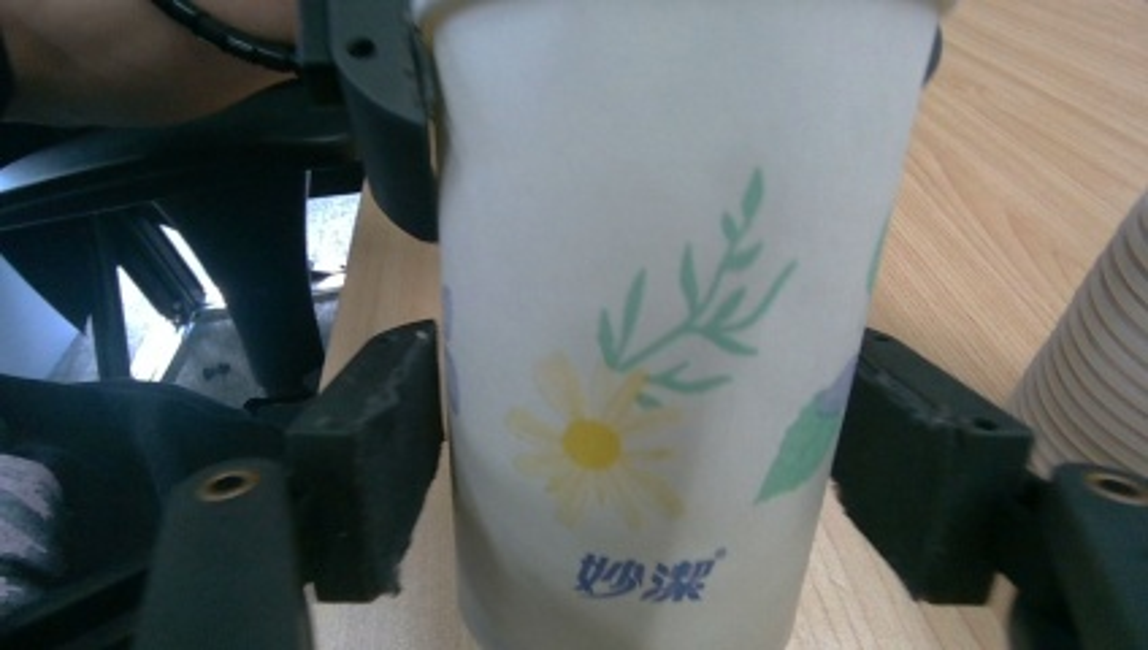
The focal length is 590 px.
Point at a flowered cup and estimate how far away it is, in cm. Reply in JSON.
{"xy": [680, 128], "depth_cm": 5.5}
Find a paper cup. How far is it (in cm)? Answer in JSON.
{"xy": [1081, 388], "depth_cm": 14.7}
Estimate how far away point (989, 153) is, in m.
0.33
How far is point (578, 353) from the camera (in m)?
0.06
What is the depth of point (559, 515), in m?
0.07
